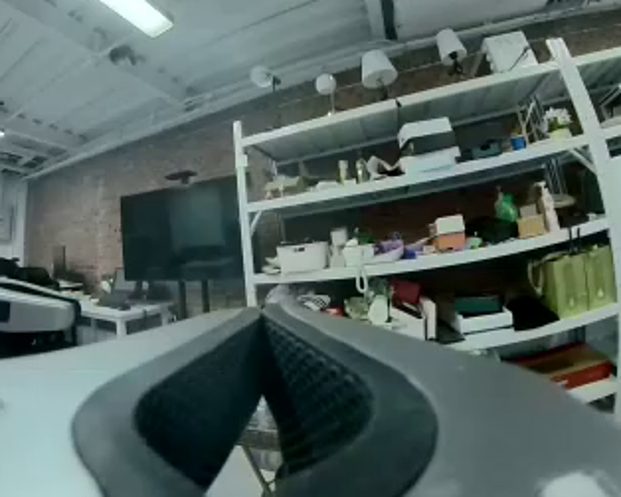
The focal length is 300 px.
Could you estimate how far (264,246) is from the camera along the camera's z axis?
2.326m

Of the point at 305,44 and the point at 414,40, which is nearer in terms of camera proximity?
the point at 414,40

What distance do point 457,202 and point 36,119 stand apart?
14.200 ft

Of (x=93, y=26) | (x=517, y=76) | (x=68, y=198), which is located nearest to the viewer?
(x=517, y=76)

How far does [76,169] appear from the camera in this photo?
3.098 meters

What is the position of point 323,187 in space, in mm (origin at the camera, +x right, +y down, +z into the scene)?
(71, -317, 1562)

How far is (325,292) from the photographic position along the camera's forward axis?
202.2 cm

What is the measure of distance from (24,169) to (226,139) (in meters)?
3.661

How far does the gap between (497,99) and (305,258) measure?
4.701ft

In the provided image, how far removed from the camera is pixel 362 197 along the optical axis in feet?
6.436

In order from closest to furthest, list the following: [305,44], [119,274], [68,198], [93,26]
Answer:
[93,26] < [305,44] < [119,274] < [68,198]

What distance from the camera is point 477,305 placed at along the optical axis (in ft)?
4.772

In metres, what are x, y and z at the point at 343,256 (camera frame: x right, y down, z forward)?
(0.172, 0.044, 1.628)

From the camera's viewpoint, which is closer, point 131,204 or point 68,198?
point 131,204

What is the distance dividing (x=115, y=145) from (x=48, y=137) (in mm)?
1035

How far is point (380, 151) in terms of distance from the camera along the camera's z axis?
202.6 centimetres

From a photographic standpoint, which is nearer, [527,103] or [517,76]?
[517,76]

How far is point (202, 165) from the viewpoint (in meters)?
2.501

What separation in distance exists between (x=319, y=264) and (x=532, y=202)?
4.755ft

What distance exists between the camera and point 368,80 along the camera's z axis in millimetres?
1513

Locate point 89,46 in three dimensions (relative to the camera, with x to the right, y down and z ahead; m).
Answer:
(-1.541, -1.327, 1.413)

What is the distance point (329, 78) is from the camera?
5.204ft

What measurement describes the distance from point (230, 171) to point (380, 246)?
1489 millimetres
